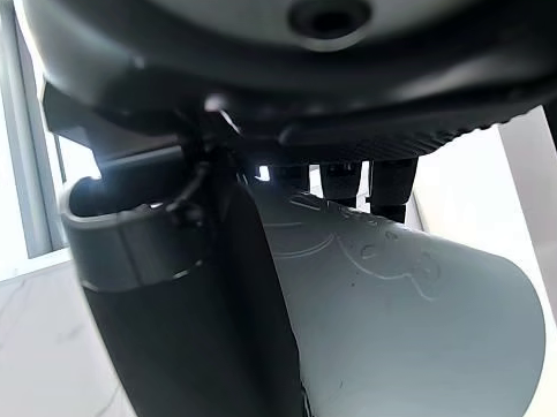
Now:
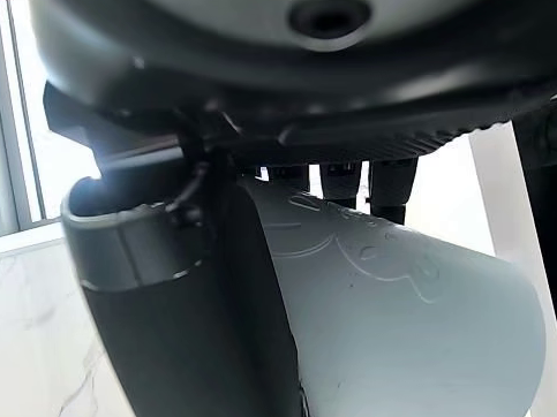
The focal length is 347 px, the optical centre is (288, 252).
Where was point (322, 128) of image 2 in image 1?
on the gripper
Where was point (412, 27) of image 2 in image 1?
on the gripper
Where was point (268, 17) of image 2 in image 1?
on the gripper
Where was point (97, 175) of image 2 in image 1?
on the gripper
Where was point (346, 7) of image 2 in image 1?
on the gripper
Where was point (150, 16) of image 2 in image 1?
on the gripper
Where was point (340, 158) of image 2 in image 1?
on the gripper
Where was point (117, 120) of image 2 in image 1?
on the gripper
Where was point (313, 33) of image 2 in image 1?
on the gripper
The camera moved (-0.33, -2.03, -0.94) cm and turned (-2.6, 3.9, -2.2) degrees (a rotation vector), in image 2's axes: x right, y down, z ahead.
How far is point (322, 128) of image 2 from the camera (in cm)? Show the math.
Same point in image 1: it moves with the camera, so can't triangulate
Depth by eye: about 5.4 cm
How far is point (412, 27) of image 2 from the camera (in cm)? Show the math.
Same point in image 1: it moves with the camera, so can't triangulate
Depth by eye: about 4.5 cm
